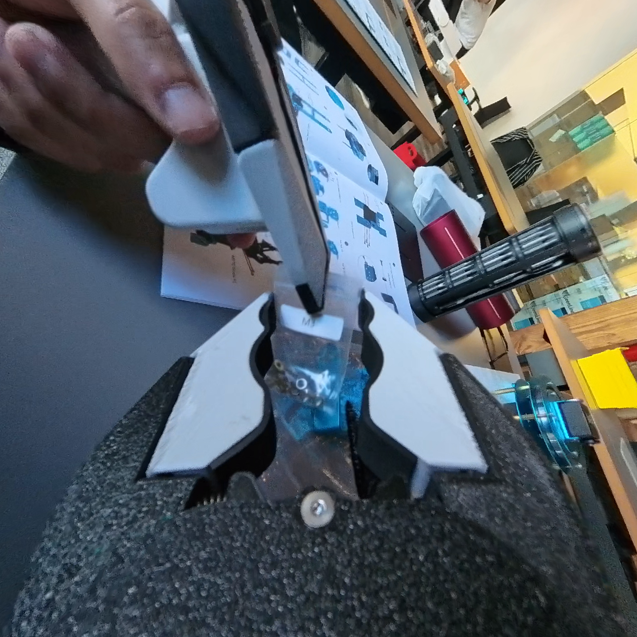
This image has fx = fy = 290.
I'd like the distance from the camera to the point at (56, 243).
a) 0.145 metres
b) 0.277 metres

a

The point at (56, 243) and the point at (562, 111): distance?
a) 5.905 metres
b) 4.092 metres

a

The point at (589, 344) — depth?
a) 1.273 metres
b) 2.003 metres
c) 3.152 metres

b

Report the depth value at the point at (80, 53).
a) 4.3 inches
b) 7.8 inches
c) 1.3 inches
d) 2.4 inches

a

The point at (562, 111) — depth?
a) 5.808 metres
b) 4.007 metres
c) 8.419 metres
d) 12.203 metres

b

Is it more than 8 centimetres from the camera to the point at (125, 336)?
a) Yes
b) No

a

